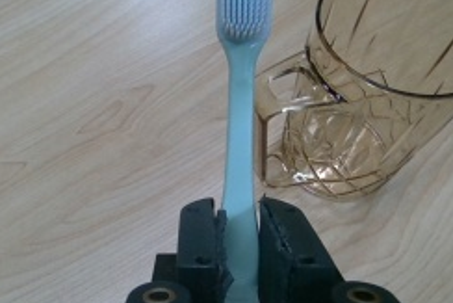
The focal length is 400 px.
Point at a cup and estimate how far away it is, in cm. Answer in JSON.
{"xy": [403, 52], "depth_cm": 21.1}
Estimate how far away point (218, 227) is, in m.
0.095
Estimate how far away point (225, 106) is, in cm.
27.0
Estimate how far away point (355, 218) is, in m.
0.236
